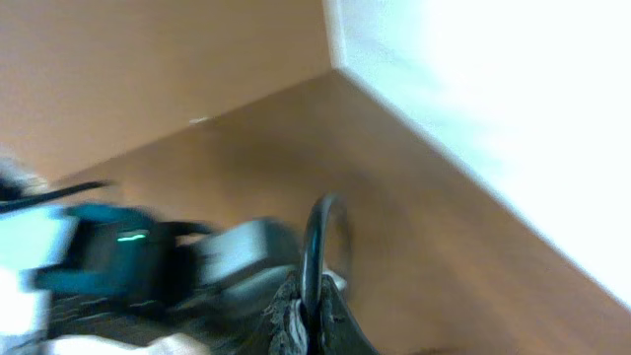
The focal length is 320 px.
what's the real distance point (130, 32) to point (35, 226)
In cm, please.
60.9 centimetres

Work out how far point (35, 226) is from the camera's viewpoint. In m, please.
0.179 metres

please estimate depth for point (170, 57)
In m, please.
0.706 metres

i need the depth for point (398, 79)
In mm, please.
682 millimetres

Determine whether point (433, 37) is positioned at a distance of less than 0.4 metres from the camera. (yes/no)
no

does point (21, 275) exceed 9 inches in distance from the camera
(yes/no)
no

